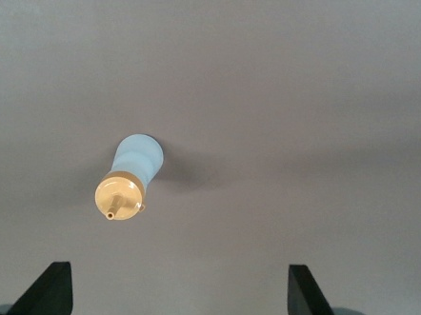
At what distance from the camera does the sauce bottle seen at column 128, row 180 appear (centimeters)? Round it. The sauce bottle seen at column 128, row 180 sits about 41 cm away.
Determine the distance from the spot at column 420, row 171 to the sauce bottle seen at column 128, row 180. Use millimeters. Straight line: 446 mm.
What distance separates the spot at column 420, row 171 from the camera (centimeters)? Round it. About 57 cm from the camera.
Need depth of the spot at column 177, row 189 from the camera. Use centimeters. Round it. About 58 cm.
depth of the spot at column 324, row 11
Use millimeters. About 498 mm from the camera.
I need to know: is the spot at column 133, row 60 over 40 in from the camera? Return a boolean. false
